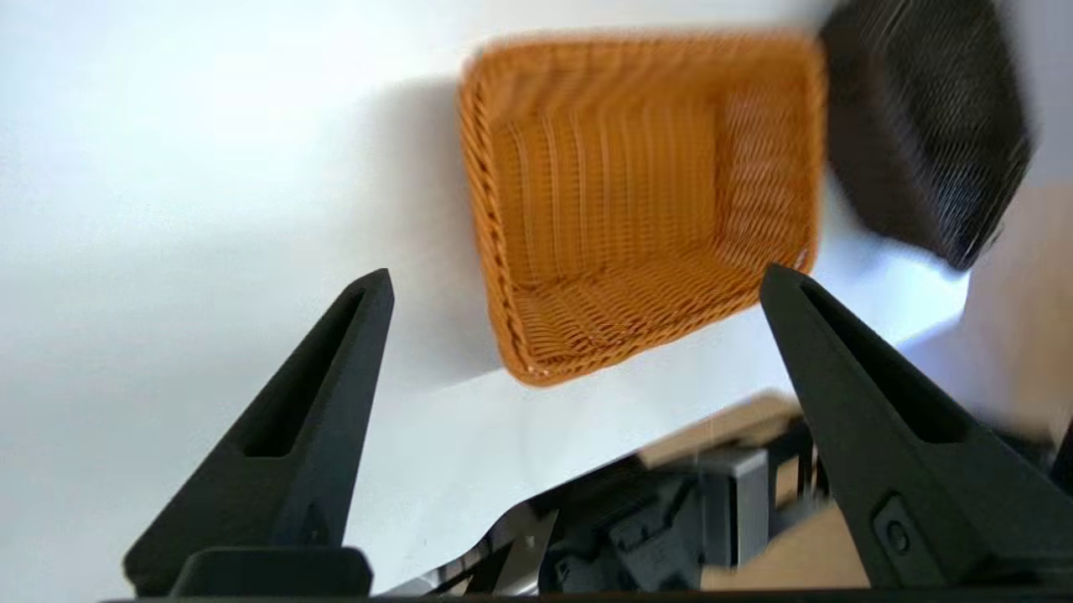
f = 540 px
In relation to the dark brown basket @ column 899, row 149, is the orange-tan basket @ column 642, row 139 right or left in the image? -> left
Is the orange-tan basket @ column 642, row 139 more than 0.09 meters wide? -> yes
